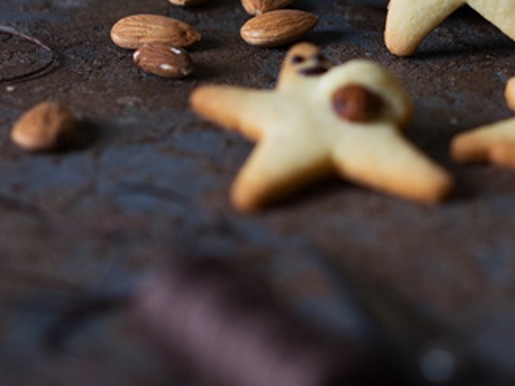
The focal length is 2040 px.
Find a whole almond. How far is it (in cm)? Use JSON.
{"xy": [152, 32], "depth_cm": 53.5}
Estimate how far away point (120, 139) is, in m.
0.494
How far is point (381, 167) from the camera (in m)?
0.469
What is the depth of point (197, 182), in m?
0.477
